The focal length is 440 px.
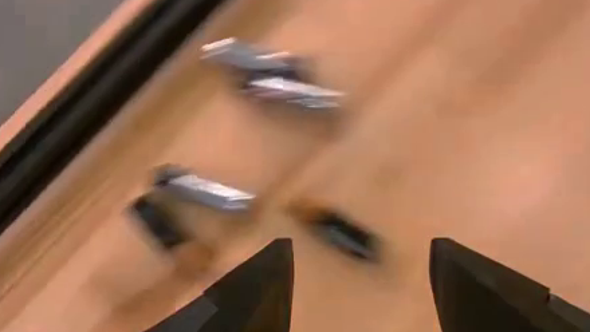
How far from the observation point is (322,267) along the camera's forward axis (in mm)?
203

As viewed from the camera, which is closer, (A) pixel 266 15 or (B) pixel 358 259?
(B) pixel 358 259

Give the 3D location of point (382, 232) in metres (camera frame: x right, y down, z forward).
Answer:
(0.042, 0.031, 0.202)

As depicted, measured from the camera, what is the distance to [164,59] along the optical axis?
0.763 ft

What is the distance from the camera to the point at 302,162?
0.213 m

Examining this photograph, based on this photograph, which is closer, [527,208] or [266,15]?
[527,208]

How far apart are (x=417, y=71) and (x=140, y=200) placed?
0.147 metres

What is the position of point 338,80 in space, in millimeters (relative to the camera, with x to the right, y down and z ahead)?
(22, -42, 217)

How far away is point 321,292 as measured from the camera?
0.660ft

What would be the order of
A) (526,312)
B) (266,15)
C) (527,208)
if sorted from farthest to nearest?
(266,15)
(527,208)
(526,312)

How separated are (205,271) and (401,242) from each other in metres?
0.094

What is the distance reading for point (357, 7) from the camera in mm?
222

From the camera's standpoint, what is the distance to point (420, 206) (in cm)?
20.1

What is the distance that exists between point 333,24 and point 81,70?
12.7 cm

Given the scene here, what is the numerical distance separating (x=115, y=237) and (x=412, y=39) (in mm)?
177

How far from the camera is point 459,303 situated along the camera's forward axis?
0.086 m

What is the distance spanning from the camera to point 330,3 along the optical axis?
0.225 meters

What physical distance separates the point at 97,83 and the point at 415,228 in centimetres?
17.3

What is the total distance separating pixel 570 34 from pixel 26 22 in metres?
1.205

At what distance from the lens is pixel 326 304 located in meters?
0.200

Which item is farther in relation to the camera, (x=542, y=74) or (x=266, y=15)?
(x=266, y=15)

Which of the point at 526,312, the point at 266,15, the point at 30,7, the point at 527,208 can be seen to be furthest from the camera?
the point at 30,7

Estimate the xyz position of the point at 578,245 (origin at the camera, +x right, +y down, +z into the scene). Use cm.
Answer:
(13.0, 3.7, 18.7)
